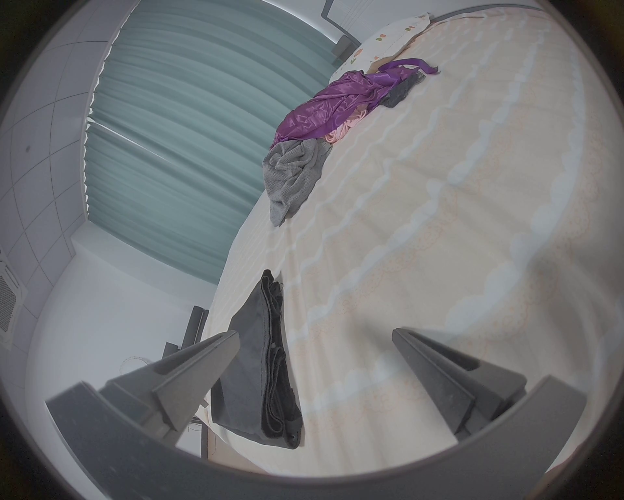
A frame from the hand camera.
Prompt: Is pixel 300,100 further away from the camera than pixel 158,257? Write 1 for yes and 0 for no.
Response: 0

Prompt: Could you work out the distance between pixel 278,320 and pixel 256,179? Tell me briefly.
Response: About 1.61 m.

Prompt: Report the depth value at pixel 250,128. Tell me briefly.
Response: It's roughly 1.21 m from the lens.

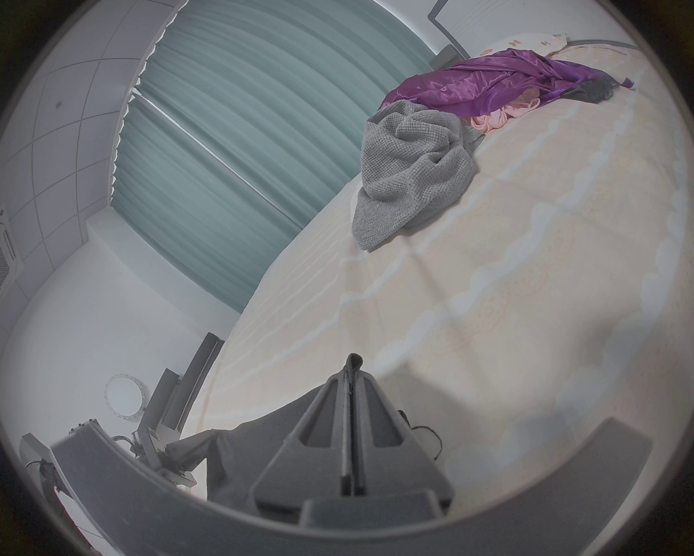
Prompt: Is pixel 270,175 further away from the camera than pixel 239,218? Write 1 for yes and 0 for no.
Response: 0

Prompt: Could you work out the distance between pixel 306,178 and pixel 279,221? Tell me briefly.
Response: About 0.45 m.

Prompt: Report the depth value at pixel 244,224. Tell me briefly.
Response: It's roughly 1.57 m from the lens.

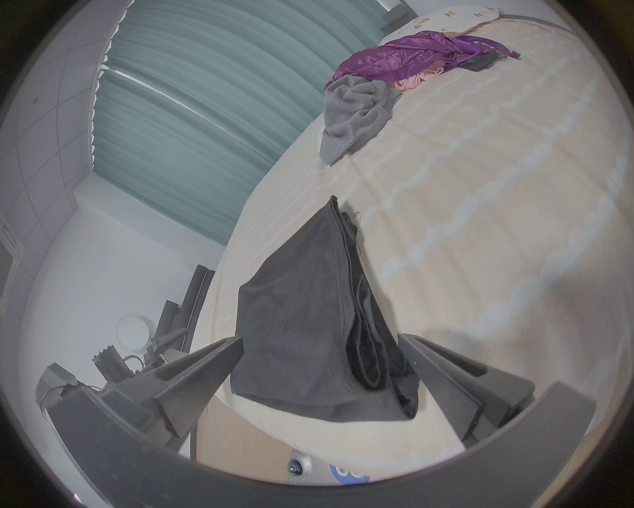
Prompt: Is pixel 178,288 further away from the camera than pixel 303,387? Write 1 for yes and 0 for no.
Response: 1

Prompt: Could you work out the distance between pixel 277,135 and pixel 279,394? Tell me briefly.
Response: About 1.72 m.

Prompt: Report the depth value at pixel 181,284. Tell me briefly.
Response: It's roughly 2.04 m from the lens.

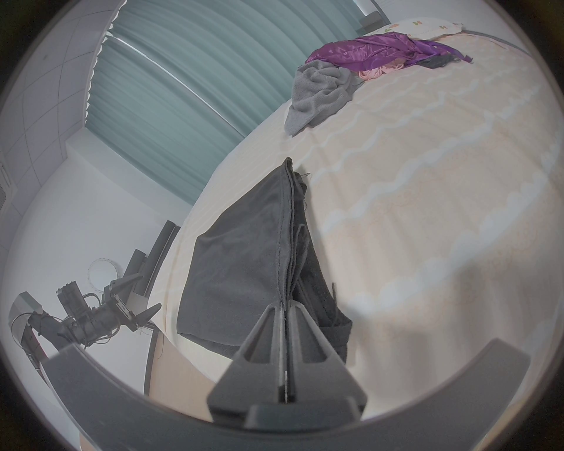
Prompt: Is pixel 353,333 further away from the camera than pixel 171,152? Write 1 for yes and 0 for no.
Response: 0

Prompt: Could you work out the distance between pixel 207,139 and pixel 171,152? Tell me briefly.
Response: About 0.61 m.

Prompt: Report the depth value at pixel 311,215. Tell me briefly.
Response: It's roughly 0.16 m from the lens.

